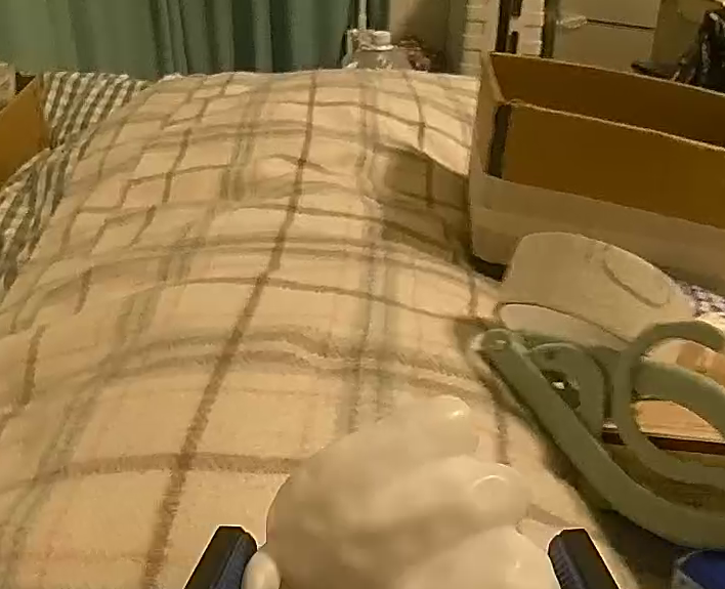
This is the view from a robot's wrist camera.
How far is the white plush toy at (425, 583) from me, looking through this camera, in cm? 9.4
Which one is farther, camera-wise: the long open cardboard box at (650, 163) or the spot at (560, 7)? spot at (560, 7)
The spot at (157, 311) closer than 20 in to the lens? Yes.
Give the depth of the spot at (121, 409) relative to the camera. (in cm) 17.9
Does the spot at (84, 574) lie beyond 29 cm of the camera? No.
